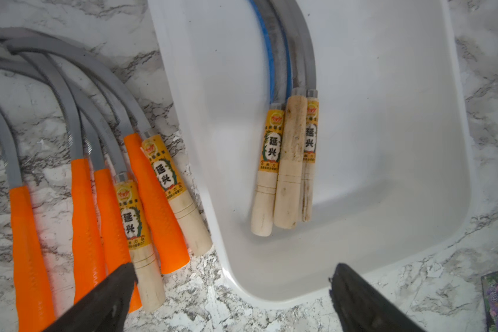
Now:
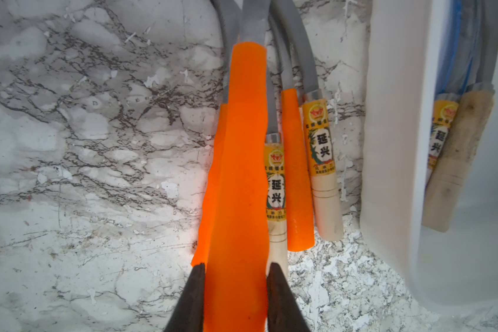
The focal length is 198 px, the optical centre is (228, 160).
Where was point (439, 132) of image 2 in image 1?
[271, 138]
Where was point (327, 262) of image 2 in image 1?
[217, 276]
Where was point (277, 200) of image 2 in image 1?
[131, 230]
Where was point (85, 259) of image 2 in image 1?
out of view
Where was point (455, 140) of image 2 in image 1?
[284, 142]
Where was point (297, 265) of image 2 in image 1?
[187, 284]
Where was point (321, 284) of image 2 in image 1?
[217, 299]
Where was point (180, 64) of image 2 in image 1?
[36, 136]
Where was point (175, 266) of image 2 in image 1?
[68, 306]
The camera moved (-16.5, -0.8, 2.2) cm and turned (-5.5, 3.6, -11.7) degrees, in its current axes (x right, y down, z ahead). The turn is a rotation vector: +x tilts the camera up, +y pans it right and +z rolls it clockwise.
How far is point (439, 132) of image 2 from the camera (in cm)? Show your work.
Match in image 1: (271, 138)
Lens distortion: small
Without the rotation = (271, 138) rotated by (5.5, -3.6, 11.7) degrees = (264, 127)
Shift in x = 264 - 439 = -175 px
Pixels from centre = 264 - 228 = 36 px
Depth = (focal length · move right - pixels from centre · move ahead) / shift = (198 · (-16.5) - 36 · 2.2) / (-175) = (-3267 - 79.2) / (-175) = -3346.2 / (-175) = 19.1 cm
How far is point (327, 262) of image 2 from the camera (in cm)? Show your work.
Match in image 1: (217, 276)
Lens distortion: small, but non-square pixels can throw off triangulation
Depth ≈ 22.4 cm
